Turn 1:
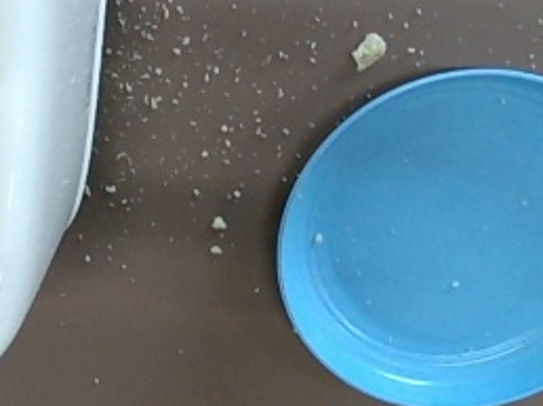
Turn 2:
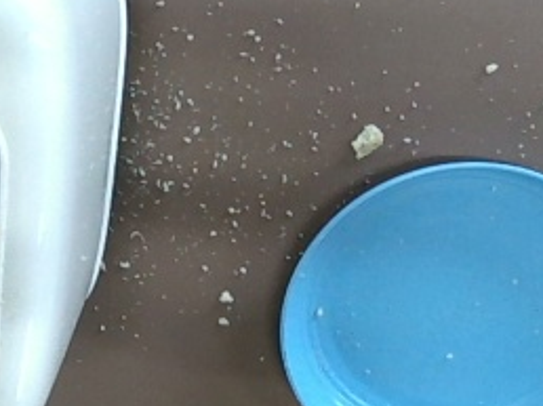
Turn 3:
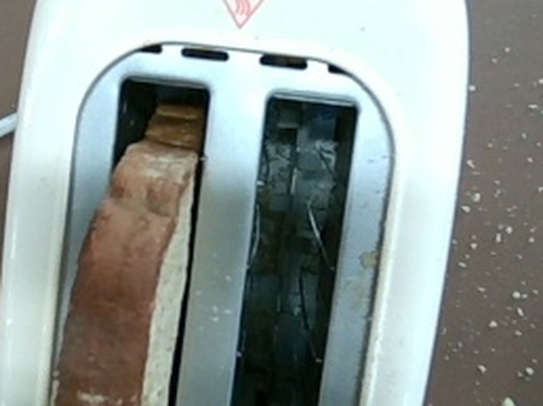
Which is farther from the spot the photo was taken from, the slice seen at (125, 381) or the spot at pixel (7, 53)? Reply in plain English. Checking the slice seen at (125, 381) against the spot at pixel (7, 53), the farther from the camera turns out to be the spot at pixel (7, 53).
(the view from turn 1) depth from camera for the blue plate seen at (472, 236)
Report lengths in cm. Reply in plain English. Relative to the camera, the blue plate seen at (472, 236) sits at a depth of 46.0 centimetres.
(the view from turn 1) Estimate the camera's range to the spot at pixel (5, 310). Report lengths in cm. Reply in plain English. The spot at pixel (5, 310) appears at a camera distance of 28.8 centimetres.
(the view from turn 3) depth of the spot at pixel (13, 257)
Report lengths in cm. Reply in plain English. Seen from the camera, the spot at pixel (13, 257) lies at a depth of 23.2 centimetres.
